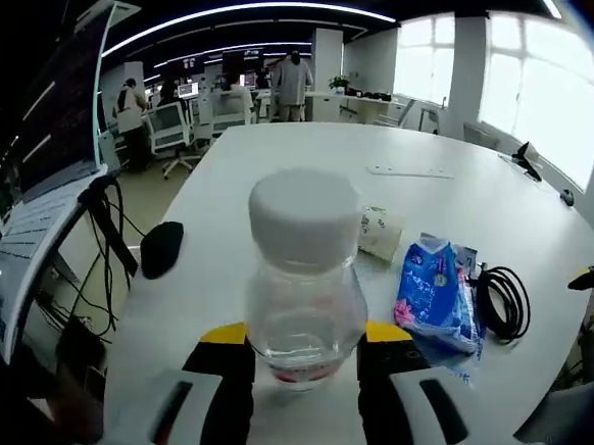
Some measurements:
**Compare the depth of the spot at pixel (x=303, y=156) and the spot at pixel (x=380, y=145); which is closer to the camera?**
the spot at pixel (x=303, y=156)

**What's the depth of the spot at pixel (x=158, y=141) in this frame?**
77.8 inches

**What's the depth to the spot at pixel (x=364, y=189)?**
16.6 inches

**Looking at this photo, is the spot at pixel (x=331, y=88) or the spot at pixel (x=423, y=221) farther from where the picture was taken?**
the spot at pixel (x=331, y=88)

**Depth to the spot at pixel (x=285, y=59), please.**
83.9 inches

**Quick check: how far is the spot at pixel (x=380, y=145) from the spot at pixel (x=303, y=156)?**
12.2 inches

